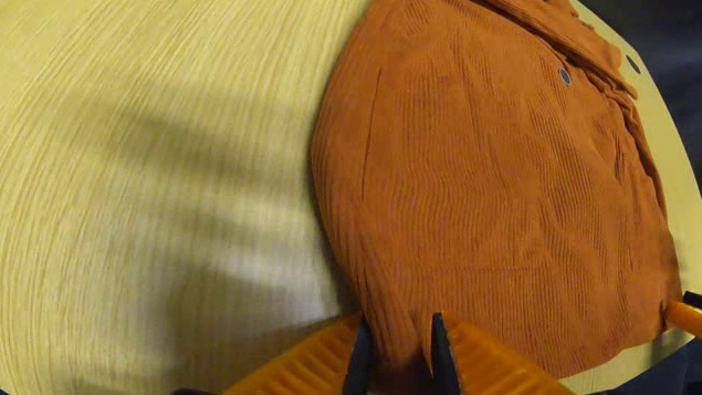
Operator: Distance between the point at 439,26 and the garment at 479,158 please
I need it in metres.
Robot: Straight-line distance, the point at 439,26 to the garment at 479,158: 0.127 meters.
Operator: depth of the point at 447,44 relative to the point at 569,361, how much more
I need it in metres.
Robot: The extra depth of the point at 447,44 over the point at 569,361 is 0.053 meters.
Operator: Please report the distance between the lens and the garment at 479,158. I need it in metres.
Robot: From where the picture was taken, the garment at 479,158 is about 0.199 meters away.
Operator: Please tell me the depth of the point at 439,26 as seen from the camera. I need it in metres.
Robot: The camera sees the point at 439,26 at a depth of 0.233 meters.
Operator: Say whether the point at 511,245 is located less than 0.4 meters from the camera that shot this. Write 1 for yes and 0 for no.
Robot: 1
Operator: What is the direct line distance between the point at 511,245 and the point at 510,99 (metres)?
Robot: Measured in 3D, the distance from the point at 511,245 to the point at 510,99 is 0.124 meters.
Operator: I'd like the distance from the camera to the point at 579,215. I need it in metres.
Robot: In camera coordinates, the point at 579,215 has a depth of 0.220 meters.
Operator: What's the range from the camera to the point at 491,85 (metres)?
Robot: From the lens, the point at 491,85 is about 0.225 meters away.
